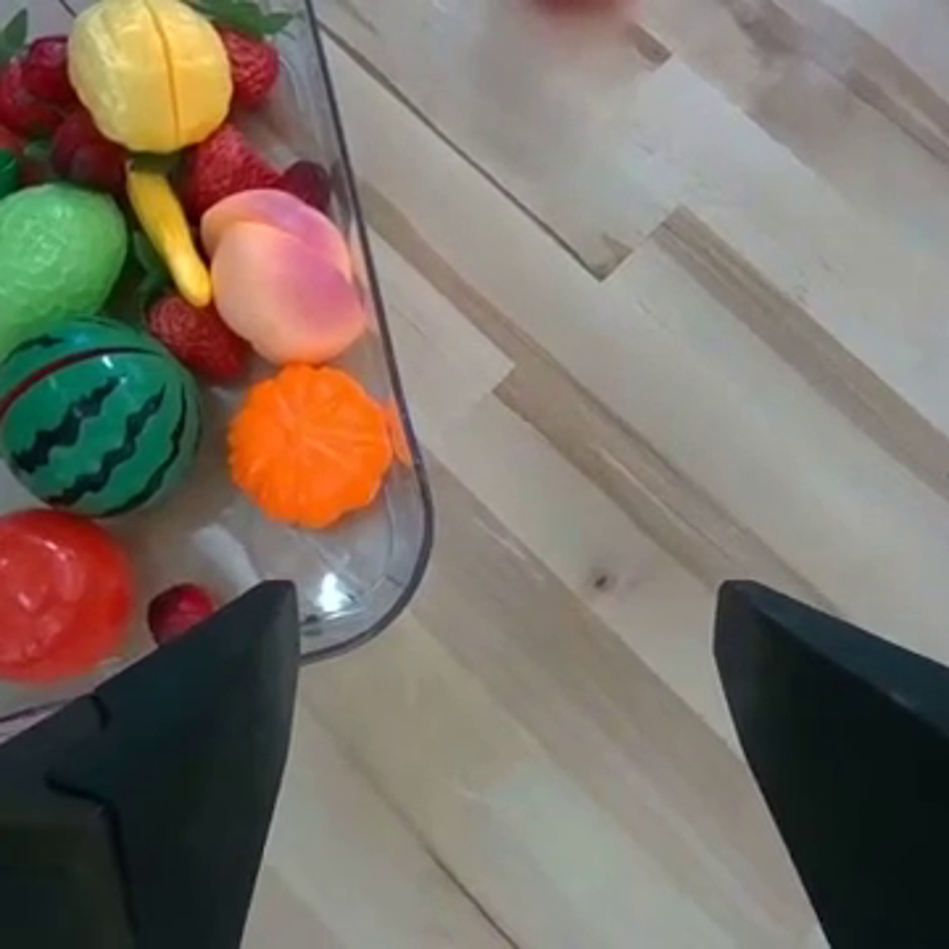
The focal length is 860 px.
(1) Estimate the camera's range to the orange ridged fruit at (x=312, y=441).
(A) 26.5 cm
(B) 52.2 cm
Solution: A
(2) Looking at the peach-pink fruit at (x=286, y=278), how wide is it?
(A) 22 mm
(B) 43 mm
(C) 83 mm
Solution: B
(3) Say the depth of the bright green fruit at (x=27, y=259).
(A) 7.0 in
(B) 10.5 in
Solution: B
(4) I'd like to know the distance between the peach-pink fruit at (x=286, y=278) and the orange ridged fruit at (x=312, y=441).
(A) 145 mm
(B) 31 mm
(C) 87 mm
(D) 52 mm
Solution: D
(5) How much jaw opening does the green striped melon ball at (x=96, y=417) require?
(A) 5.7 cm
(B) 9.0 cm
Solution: A
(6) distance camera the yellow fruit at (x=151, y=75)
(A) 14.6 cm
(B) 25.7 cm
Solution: B
